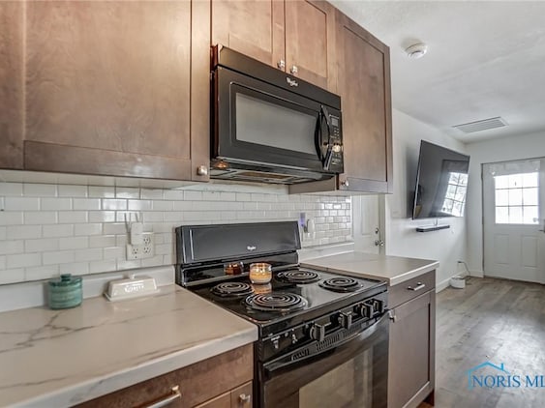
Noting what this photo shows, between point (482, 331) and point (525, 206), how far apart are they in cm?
301

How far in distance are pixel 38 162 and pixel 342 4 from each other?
5.73ft

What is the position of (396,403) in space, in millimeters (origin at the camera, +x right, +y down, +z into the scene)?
(661, 1072, 1604)

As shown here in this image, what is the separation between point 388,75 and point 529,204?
447 cm

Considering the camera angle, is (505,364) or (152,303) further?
(505,364)

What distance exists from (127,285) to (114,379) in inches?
23.3

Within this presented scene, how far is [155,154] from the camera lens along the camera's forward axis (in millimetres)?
1003

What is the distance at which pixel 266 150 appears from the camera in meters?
1.27

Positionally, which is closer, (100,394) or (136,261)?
(100,394)

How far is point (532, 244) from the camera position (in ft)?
15.9

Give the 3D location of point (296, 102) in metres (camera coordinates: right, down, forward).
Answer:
(0.11, -0.48, 1.40)

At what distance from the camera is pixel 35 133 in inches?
31.3

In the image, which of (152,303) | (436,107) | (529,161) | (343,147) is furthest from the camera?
(529,161)

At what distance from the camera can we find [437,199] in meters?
4.07

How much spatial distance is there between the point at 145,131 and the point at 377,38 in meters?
1.82

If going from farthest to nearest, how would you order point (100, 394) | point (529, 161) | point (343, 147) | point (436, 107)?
point (529, 161) > point (436, 107) > point (343, 147) > point (100, 394)

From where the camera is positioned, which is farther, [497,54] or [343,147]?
[497,54]

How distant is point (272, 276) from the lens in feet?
5.30

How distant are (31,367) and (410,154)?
166 inches

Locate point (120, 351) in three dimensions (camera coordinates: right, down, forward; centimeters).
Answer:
(-39, 38, 74)

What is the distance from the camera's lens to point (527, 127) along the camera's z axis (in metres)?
4.46

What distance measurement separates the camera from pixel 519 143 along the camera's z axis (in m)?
4.95

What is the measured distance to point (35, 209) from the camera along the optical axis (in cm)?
106
